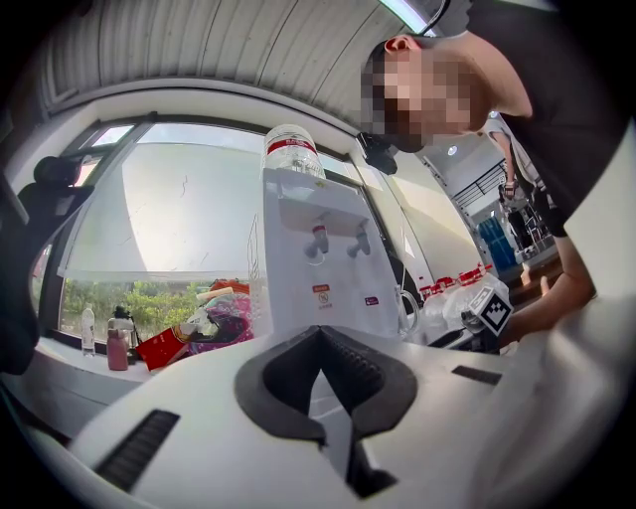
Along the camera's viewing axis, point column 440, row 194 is 101 centimetres out.
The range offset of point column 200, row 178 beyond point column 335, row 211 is 52 centimetres.
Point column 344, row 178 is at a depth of 162 centimetres.
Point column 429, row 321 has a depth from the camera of 65 centimetres.
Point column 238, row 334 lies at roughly 39 centimetres from the camera.
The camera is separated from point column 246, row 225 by 87 centimetres.
